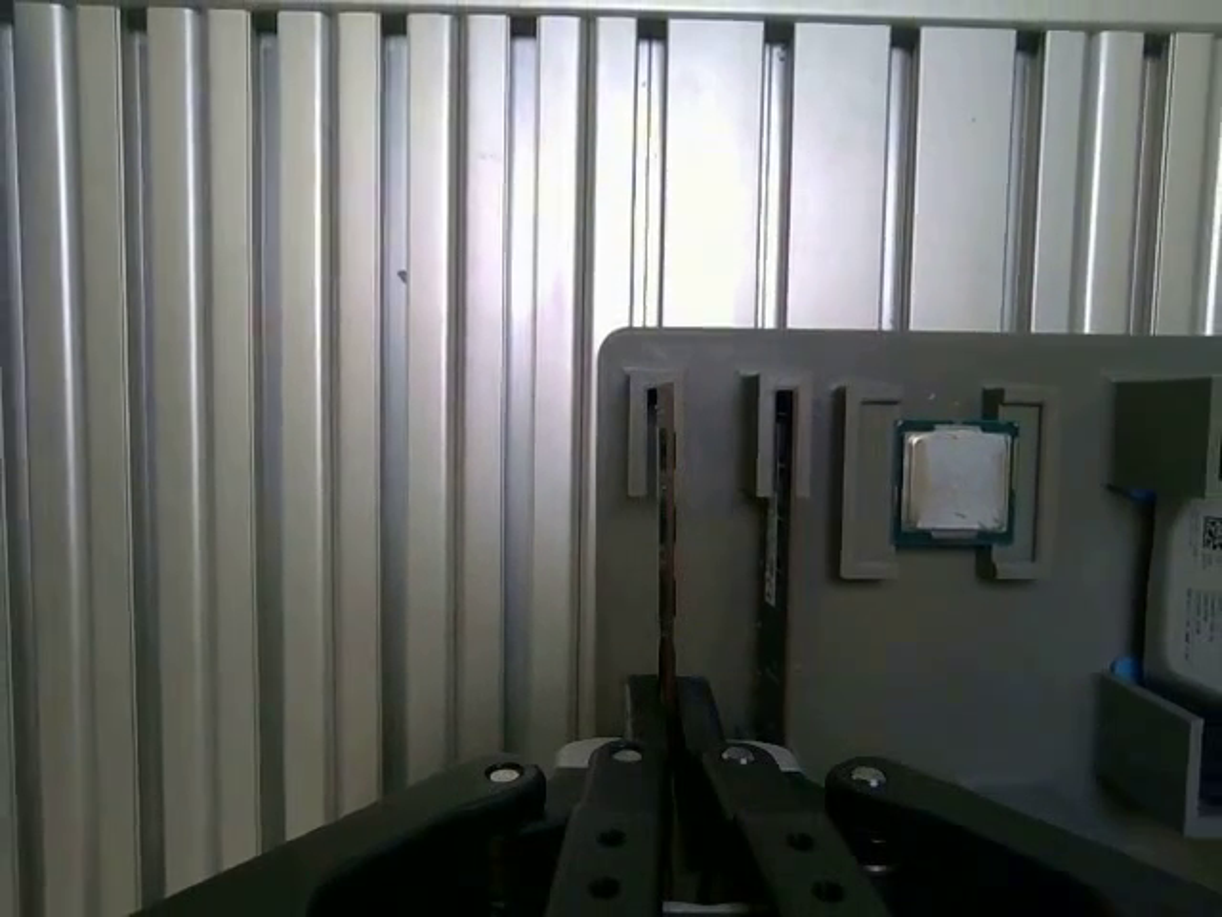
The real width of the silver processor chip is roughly 3.2 centimeters.
